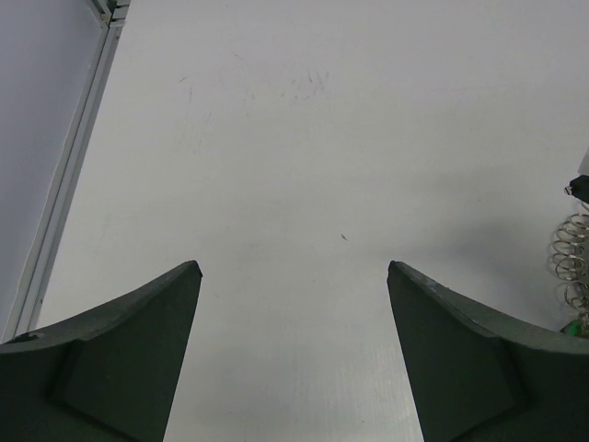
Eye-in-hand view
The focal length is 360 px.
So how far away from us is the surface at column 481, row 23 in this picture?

Approximately 42.8 centimeters.

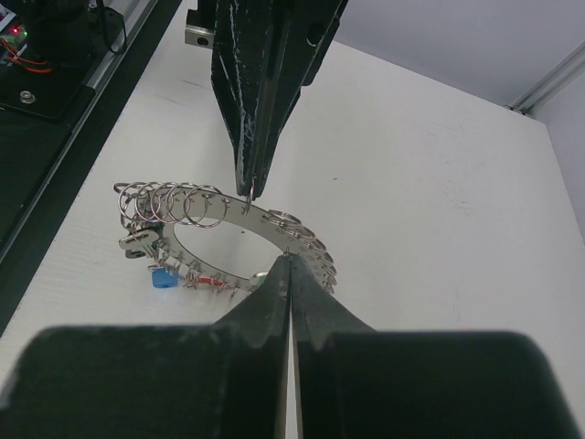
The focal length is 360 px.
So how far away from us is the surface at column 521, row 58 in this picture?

Approximately 67.0 centimeters.

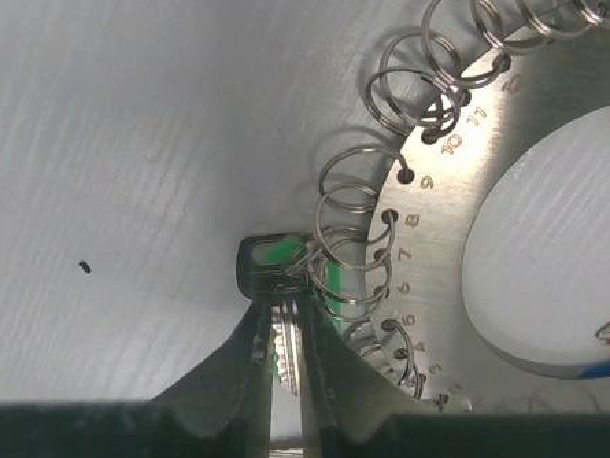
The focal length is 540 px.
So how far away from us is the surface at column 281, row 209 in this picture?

Approximately 13.9 centimeters.

